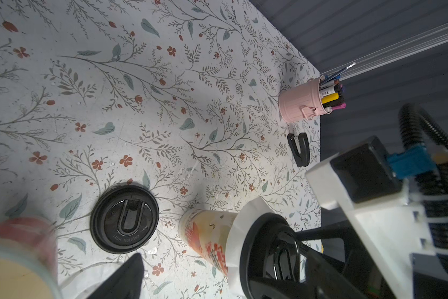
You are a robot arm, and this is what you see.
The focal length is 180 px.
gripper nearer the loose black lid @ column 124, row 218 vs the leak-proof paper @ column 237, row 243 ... The leak-proof paper
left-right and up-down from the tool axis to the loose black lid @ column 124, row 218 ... Left: 13.5 cm, down: 9.1 cm
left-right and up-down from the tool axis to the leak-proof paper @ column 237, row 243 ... Right: 1.4 cm, down: 5.7 cm
